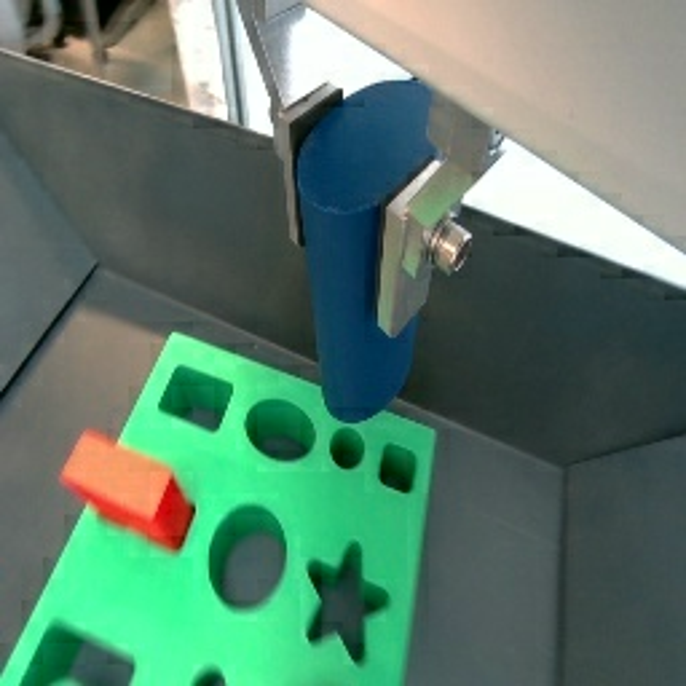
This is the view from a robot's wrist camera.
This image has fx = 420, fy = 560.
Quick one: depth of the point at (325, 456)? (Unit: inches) 12.5
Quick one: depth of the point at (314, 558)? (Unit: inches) 11.2
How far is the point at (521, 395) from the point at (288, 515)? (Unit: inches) 8.2
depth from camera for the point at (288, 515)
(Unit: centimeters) 29.5
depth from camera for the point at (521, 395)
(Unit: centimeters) 35.4
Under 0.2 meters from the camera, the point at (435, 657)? no
